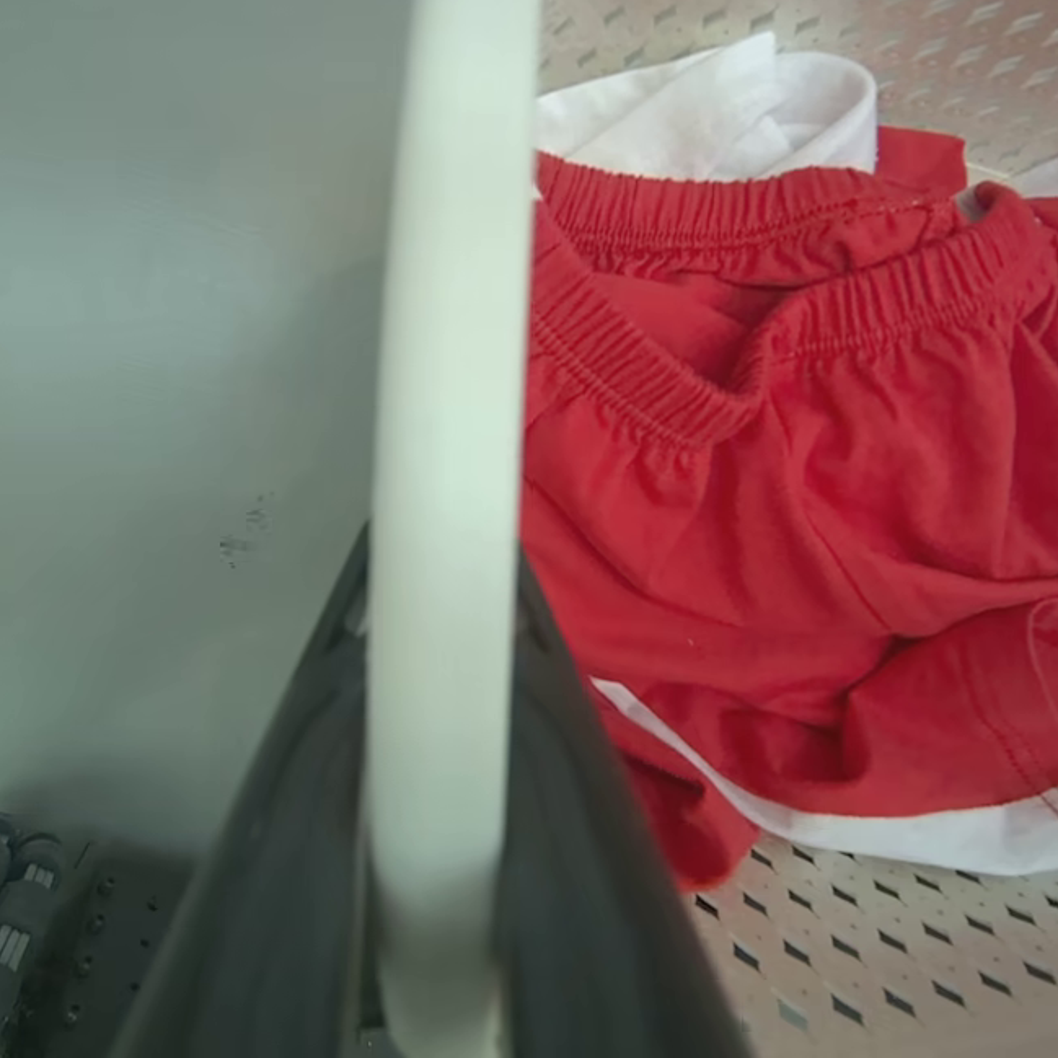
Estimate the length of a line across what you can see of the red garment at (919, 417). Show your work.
True size ≈ 18.8 cm
Opposite edges: (904, 861), (930, 132)
Size in pixels = √((930 - 904)² + (861 - 132)²) = 729 px
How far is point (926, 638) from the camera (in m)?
0.209
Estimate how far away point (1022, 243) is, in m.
0.186
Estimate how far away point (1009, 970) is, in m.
0.168
